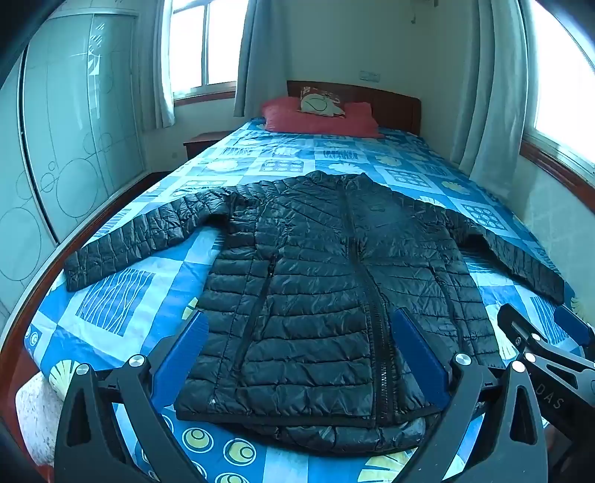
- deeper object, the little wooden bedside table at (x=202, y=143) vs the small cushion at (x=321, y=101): little wooden bedside table
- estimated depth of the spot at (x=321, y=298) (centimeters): 29
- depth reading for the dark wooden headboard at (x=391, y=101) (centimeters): 151
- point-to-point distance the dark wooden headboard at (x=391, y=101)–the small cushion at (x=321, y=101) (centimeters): 66
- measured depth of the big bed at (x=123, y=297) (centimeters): 32
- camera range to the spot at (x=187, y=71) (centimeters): 159
